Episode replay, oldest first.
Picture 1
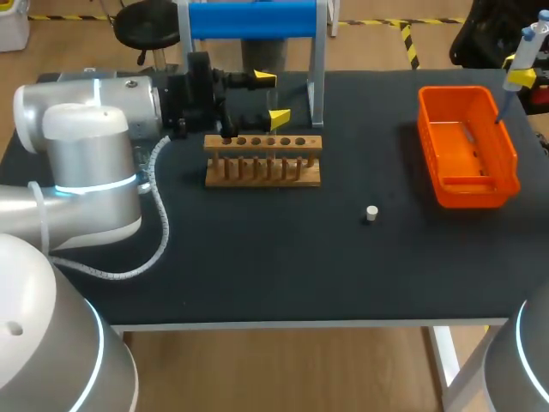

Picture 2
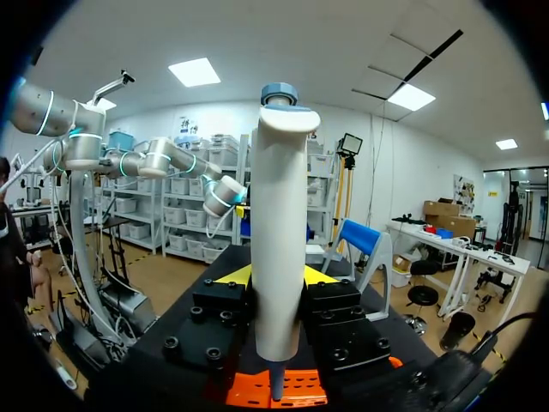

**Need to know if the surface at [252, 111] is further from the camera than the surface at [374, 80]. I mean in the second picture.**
Yes.

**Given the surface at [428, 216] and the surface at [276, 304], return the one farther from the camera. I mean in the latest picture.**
surface at [428, 216]

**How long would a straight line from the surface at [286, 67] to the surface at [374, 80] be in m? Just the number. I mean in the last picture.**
1.14

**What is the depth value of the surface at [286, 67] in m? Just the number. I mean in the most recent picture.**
1.79

